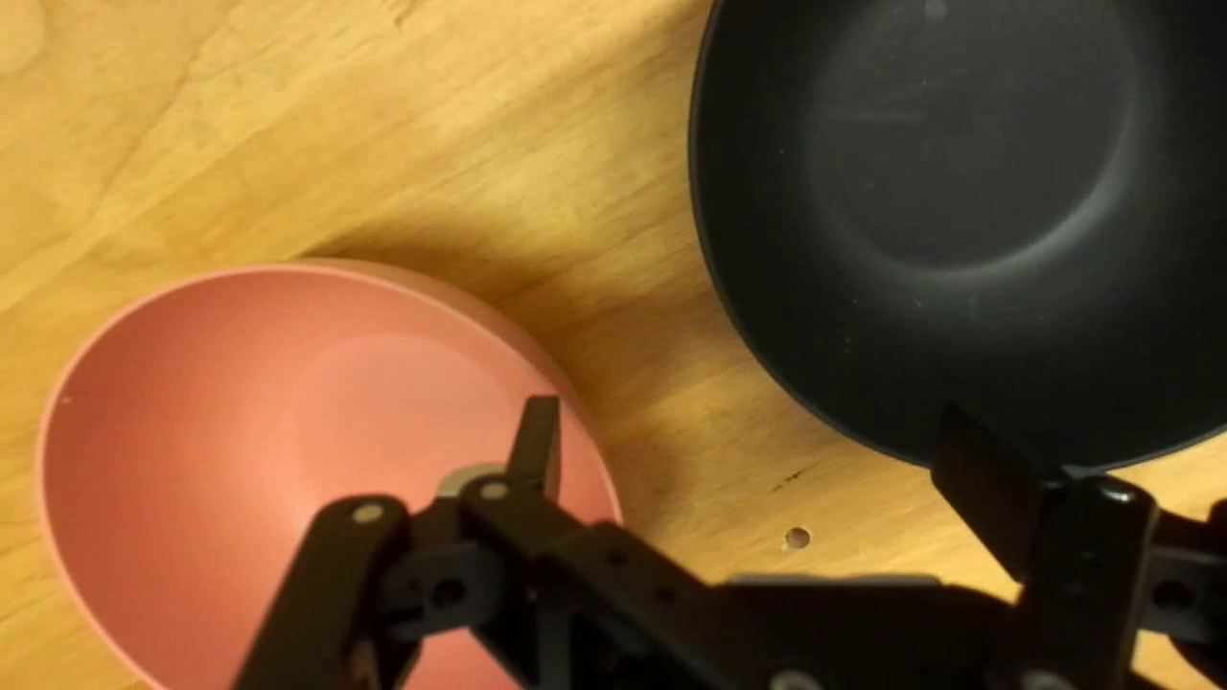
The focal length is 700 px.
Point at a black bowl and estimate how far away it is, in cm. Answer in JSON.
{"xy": [959, 317], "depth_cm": 23.0}
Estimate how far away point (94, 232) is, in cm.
24.3
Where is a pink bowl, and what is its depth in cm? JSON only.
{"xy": [240, 412], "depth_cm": 25.5}
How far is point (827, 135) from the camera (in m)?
0.217
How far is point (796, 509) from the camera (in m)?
0.268
